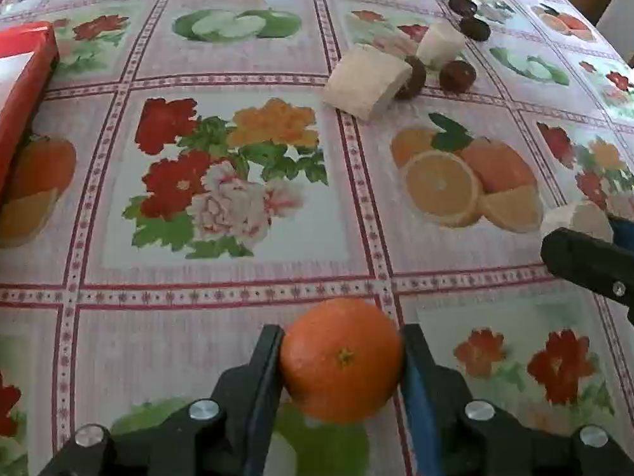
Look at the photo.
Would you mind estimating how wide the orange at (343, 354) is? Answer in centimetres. 3.3
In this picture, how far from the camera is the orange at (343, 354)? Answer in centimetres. 9.5
